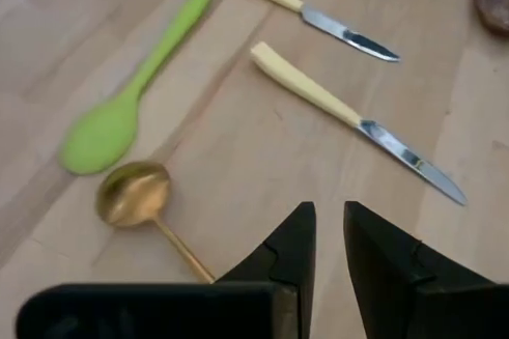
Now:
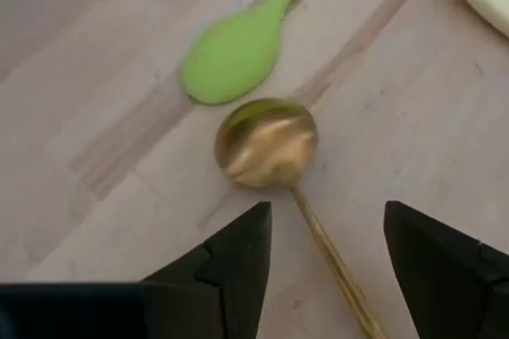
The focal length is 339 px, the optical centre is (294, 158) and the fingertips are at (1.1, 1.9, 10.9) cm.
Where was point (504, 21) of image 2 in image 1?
[288, 83]
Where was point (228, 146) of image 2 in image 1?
[106, 202]
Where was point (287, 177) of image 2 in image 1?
[154, 215]
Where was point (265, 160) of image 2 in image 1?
[137, 206]
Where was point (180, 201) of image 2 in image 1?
[73, 251]
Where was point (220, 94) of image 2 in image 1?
[94, 166]
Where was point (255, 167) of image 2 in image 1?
[130, 213]
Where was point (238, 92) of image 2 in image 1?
[109, 162]
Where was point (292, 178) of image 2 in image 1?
[157, 215]
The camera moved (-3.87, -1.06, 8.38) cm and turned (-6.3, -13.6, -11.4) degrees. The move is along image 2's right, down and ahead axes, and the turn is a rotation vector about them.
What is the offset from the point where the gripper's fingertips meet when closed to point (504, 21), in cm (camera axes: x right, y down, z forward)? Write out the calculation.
In image 1: (288, 83)
Lens distortion: small
Corrected for the turn = (288, 83) rotated by (6.3, 13.6, 11.4) degrees = (390, 49)
Parallax in x = 390 − 504 = -114 px
Pixels from centre = 390 − 294 = 96 px
Depth = (focal length × move right − pixels from centre × move ahead) / parallax = (339 × (-3.87) − 96 × 8.38) / (-114) = (-1311.93 − 804.48) / (-114) = -2116.41 / (-114) = 18.6 cm
Right of the camera ≈ 11.7 cm
Down from the camera ≈ -7.6 cm
From the fingertips = (right, down, depth) − fingertips = (11.7, -7.6, 18.6) − (1.1, 1.9, 10.9) = (10.6, -9.5, 7.7) cm
Between the fingers? no
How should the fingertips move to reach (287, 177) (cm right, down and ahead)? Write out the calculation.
In image 1: (154, 215)
Lens distortion: small
Corrected for the turn = (154, 215) rotated by (6.3, 13.6, 11.4) degrees = (237, 156)
Parallax in x = 237 − 287 = -50 px
Pixels from centre = 237 − 294 = -57 px
Depth = (focal length × move right − pixels from centre × move ahead) / parallax = (339 × (-3.87) − (-57) × 8.38) / (-50) = (-1311.93 − (-477.66)) / (-50) = -834.27 / (-50) = 16.7 cm
Right of the camera = (x − centre x) × depth / focal length = (287 − 294) × 16.7 / 339 = -0.3 cm
Down from the camera = (y − centre y) × depth / focal length = (177 − 158) × 16.7 / 339 = 0.9 cm
From the fingertips = (right, down, depth) − fingertips = (-0.3, 0.9, 16.7) − (1.1, 1.9, 10.9) = (-1.4, -1.0, 5.8) cm
Between the fingers? no
